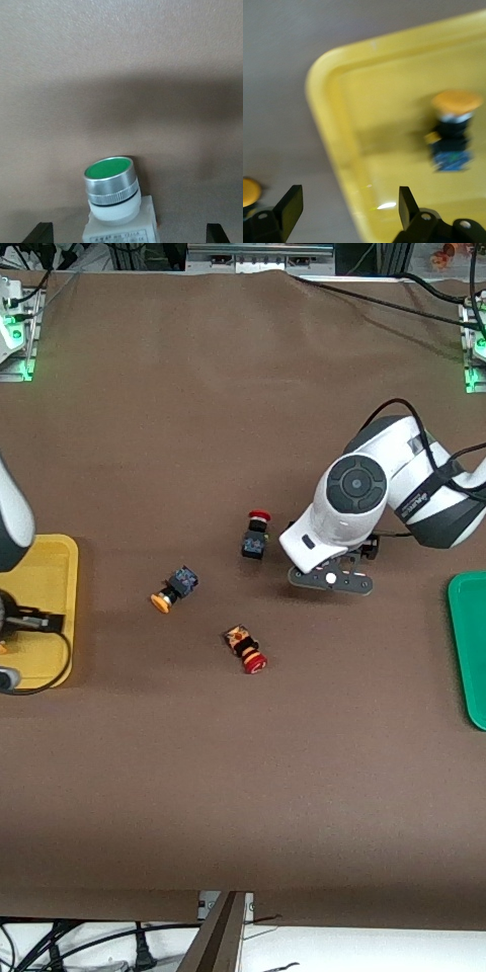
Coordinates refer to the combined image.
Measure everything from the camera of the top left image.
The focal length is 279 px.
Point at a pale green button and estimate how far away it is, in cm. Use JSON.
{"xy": [111, 198], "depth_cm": 14.2}
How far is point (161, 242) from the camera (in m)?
0.176
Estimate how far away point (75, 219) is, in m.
0.170
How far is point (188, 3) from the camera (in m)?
0.135
